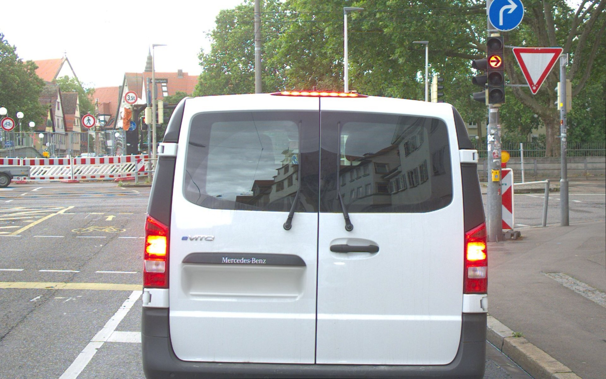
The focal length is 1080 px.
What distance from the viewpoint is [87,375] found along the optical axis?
7.64 metres

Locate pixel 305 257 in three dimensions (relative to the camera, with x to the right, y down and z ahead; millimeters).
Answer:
(26, 360, 5447)

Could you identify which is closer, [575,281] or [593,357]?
[593,357]

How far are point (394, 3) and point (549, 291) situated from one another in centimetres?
3140

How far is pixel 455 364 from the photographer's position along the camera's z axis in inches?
217

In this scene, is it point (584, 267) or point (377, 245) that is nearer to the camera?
point (377, 245)

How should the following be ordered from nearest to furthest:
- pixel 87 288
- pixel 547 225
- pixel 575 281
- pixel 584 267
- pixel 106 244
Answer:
1. pixel 87 288
2. pixel 575 281
3. pixel 584 267
4. pixel 106 244
5. pixel 547 225

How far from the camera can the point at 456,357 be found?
5473 mm

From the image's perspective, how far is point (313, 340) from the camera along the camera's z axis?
17.9 ft

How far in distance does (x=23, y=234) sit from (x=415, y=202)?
46.2 feet

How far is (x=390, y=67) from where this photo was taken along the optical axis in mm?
52438

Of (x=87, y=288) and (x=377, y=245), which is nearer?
(x=377, y=245)

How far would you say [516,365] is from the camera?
327 inches

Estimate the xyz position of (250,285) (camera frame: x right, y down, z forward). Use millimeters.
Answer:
(-255, 500, 5435)

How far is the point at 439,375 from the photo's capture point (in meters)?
5.50

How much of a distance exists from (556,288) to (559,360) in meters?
4.32

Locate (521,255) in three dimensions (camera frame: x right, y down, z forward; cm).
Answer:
(324, 102, 1590)

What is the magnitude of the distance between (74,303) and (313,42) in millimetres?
39100

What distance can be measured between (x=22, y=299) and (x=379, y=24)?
32450mm

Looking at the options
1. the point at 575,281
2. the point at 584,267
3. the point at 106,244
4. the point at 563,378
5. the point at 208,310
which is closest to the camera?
the point at 208,310

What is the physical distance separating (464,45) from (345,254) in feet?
147

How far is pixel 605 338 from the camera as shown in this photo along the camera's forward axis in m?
8.86

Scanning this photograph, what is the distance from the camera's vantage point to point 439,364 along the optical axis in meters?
5.51
